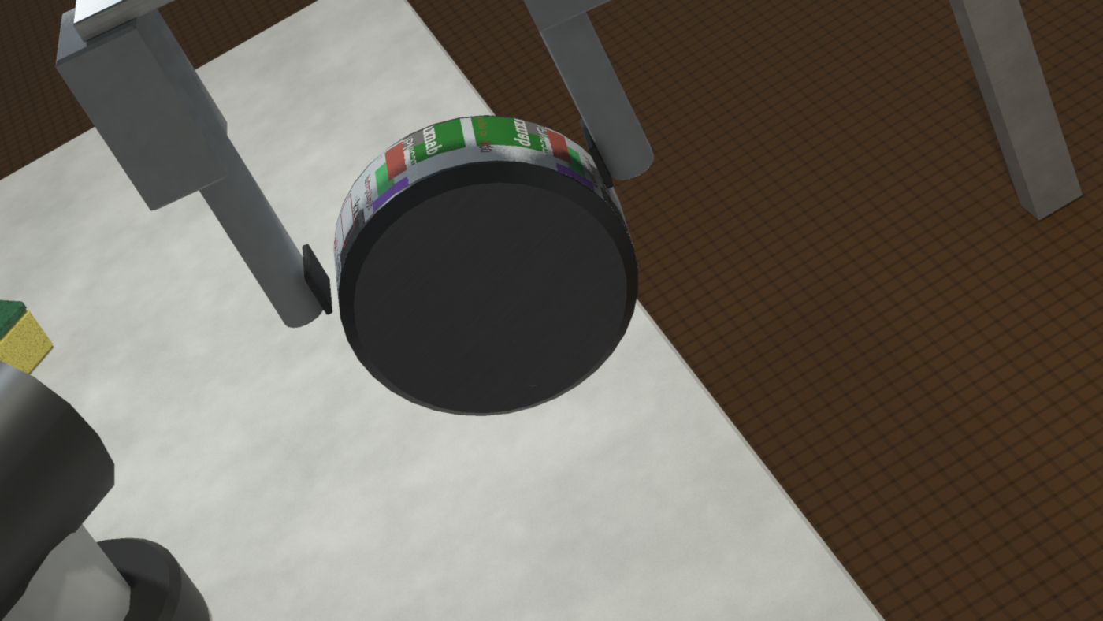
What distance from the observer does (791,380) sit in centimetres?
248.7

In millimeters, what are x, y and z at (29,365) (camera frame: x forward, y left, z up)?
(1250, 306, -32)

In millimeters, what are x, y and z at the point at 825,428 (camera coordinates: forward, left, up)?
(2400, -308, -133)

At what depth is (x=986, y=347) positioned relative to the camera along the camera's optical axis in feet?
7.850

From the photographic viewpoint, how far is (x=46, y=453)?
923 mm

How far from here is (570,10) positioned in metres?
0.553

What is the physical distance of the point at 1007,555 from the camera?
2.144 m

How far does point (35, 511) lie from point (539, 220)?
414 mm

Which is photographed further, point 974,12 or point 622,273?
point 974,12

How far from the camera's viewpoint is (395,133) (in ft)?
4.246

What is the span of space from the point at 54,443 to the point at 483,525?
196 millimetres

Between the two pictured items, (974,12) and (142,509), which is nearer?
(142,509)

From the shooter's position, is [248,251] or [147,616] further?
[147,616]

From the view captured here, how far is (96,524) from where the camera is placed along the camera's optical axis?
1.106 m

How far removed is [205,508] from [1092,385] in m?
1.419

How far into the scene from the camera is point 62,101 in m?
3.925

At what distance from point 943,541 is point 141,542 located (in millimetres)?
1330
